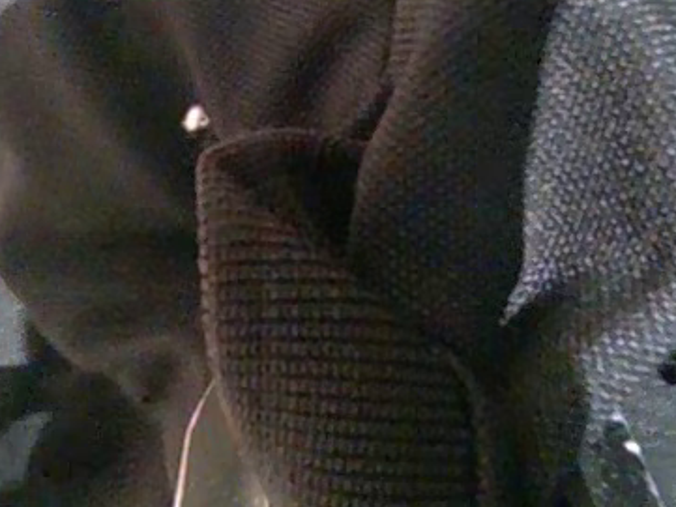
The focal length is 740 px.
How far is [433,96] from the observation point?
0.076 m

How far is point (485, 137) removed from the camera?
0.078 meters

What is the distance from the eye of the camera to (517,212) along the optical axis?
80 mm

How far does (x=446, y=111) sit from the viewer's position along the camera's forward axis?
0.077 m

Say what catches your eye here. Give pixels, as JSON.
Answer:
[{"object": "black garment", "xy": [336, 345]}]

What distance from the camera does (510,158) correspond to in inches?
3.10

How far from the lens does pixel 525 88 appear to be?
7.7cm

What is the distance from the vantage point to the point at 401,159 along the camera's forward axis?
0.077 metres

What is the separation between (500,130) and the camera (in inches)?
3.07
